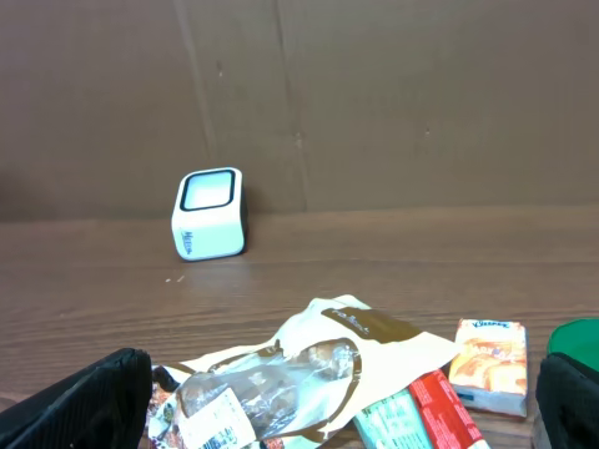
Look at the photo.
**Question:** What's the actual width across the packet at (489, 363)? No need to be exact.
**Answer:** About 2 inches

**Question:** So how far away from us is the packet at (489, 363) in this picture? No need to be exact.
**Answer:** About 12 inches

